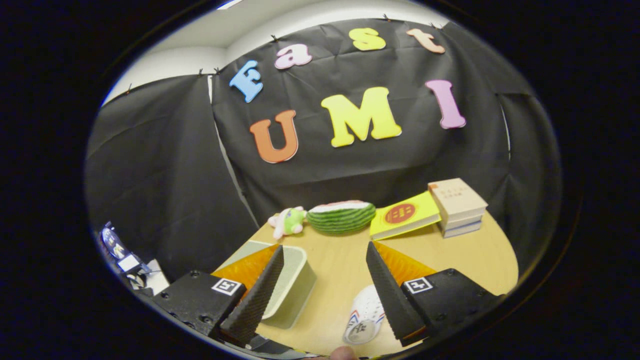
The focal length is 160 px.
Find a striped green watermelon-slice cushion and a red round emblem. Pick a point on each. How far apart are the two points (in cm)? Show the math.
Striped green watermelon-slice cushion: at (341, 216), depth ≈ 59.6 cm
Red round emblem: at (402, 215), depth ≈ 54.9 cm
Offset in the image plane ≈ 23.1 cm
Depth offset = 59.6 - 54.9 = 4.7 cm
Distance = sqrt(offset in the image plane^2 + depth offset^2) = sqrt(23.1^2 + 4.7^2) = 23.6 cm
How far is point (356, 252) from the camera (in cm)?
52.9
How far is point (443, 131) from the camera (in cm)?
57.8
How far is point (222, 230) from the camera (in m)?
0.912
